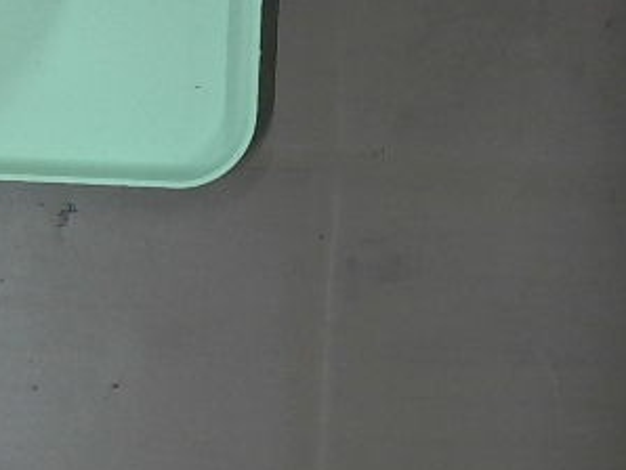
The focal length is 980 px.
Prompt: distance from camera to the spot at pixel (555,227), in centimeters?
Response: 44.9

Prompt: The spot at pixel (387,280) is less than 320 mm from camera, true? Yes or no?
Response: no

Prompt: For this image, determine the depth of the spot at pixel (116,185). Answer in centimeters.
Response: 42.5

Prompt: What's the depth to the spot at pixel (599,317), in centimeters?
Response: 45.5

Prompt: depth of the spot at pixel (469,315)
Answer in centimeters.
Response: 45.2

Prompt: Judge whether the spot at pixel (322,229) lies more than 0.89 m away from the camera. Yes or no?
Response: no

